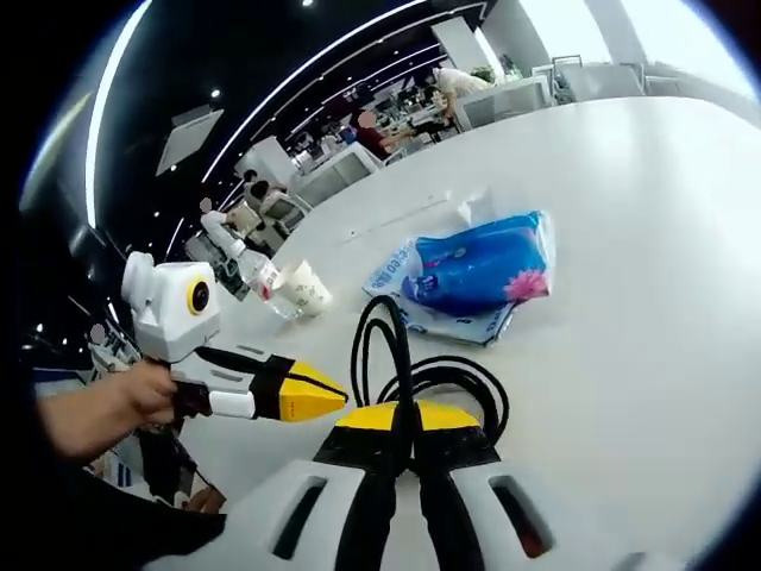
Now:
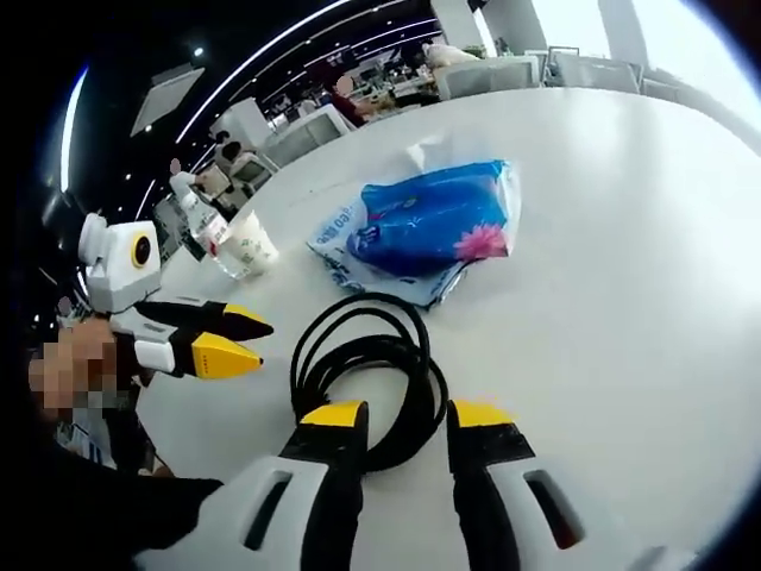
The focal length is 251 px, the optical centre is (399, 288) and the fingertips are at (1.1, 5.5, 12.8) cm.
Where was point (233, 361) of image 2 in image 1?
[323, 404]
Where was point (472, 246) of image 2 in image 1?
[519, 290]
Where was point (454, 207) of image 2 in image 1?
[500, 256]
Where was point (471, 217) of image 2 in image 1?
[515, 264]
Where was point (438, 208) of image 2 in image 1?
[486, 258]
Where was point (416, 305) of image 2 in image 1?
[475, 342]
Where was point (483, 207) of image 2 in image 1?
[525, 255]
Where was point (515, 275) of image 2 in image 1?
[557, 308]
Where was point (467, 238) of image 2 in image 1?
[514, 282]
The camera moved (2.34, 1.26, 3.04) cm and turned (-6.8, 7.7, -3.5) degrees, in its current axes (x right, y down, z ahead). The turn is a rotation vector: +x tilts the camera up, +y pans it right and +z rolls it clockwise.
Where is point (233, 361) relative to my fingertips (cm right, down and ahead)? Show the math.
In image 1: (323, 404)
Lens distortion: too large to triangulate
Depth by eye: about 13.9 cm
Right of the camera: about -11.3 cm
Down from the camera: about 4.9 cm
From the fingertips = (right, down, depth) - fingertips = (-11.3, 4.9, 13.9) - (1.1, 5.5, 12.8) = (-12.4, -0.6, 1.1) cm
Is that point where the fingertips would close? no
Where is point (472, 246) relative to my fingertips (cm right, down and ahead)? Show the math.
In image 1: (519, 290)
Lens distortion: too large to triangulate
Depth by eye: about 17.2 cm
Right of the camera: about 5.2 cm
Down from the camera: about -3.0 cm
From the fingertips = (right, down, depth) - fingertips = (5.2, -3.0, 17.2) - (1.1, 5.5, 12.8) = (4.1, -8.5, 4.4) cm
Is that point where the fingertips would close? no
